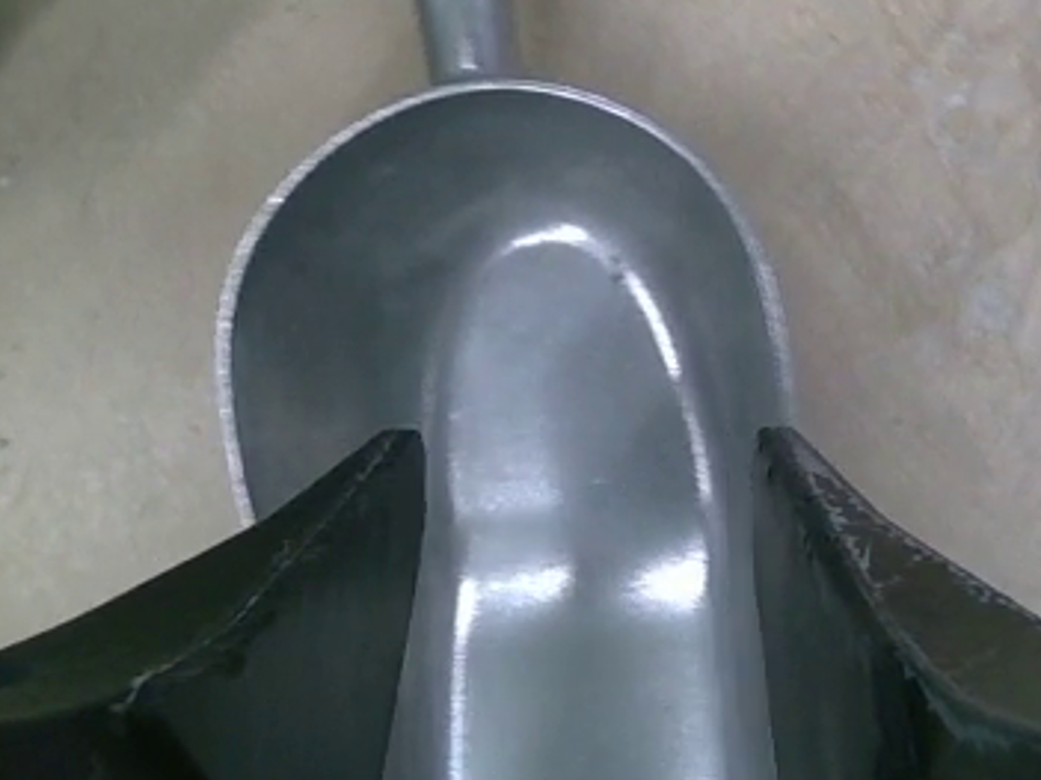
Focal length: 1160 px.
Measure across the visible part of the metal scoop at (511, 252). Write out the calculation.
Actual size ≈ 7.3 cm
Edge pixels: (238, 252), (760, 252)
Apparent size = 760 − 238 = 522 px
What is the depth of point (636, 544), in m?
0.186
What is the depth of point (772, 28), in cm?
19.5
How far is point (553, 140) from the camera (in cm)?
16.9
